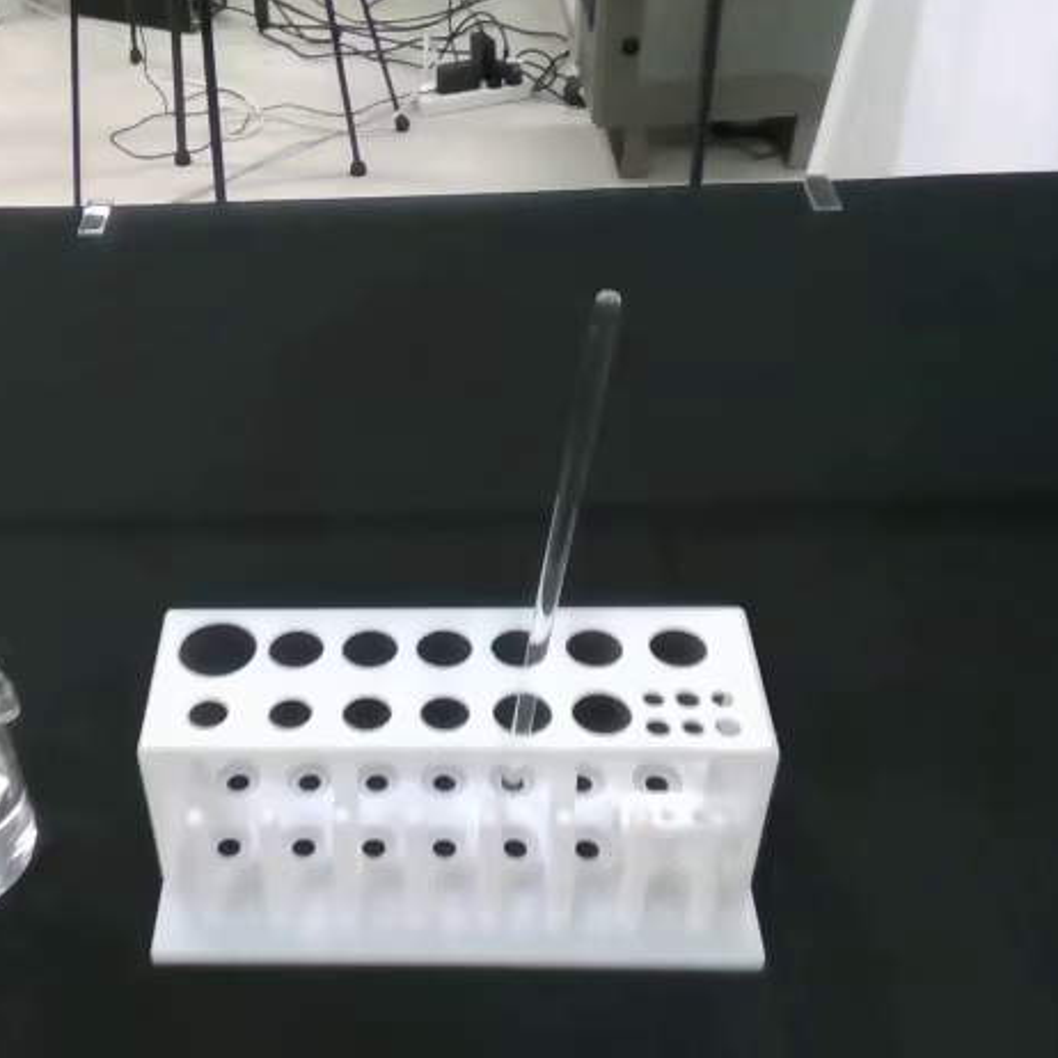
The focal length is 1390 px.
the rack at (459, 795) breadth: 13.4 cm
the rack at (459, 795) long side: 22.6 cm
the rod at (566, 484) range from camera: 47.2 cm
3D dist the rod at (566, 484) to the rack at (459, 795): 12.6 cm
